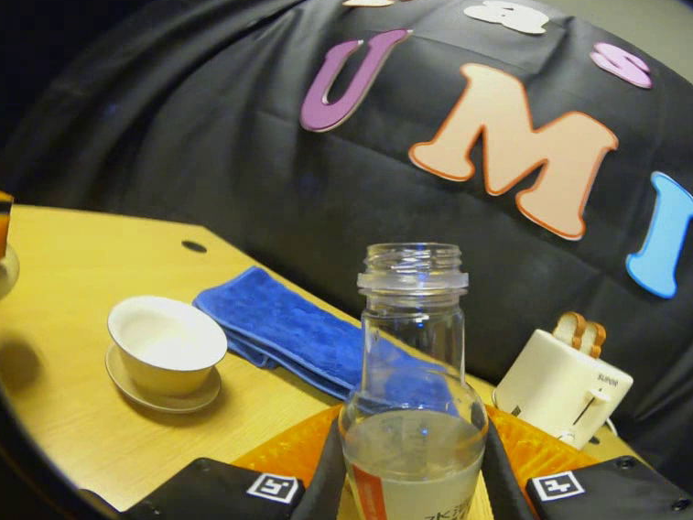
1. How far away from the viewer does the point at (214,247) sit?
Around 66.4 centimeters.
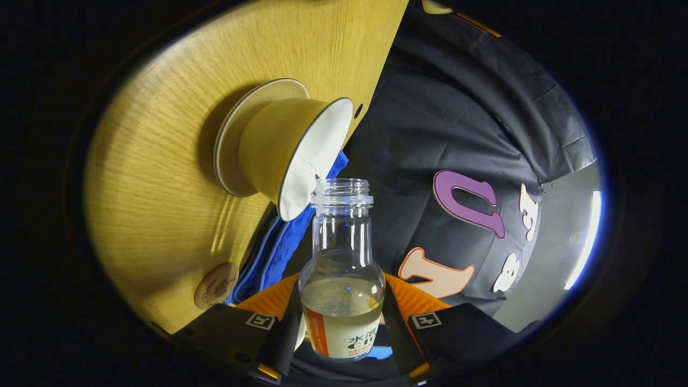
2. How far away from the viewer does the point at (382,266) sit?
Around 44.7 centimeters.
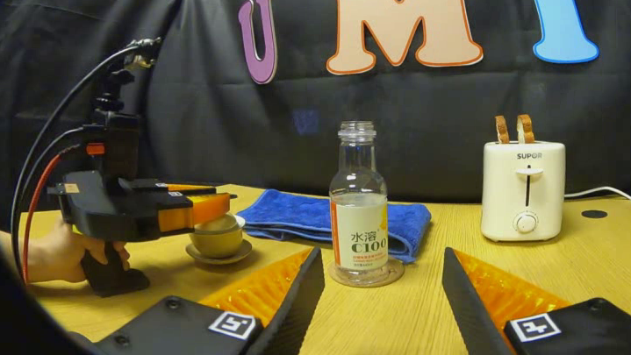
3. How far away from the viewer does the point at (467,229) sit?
Around 43.0 centimeters.
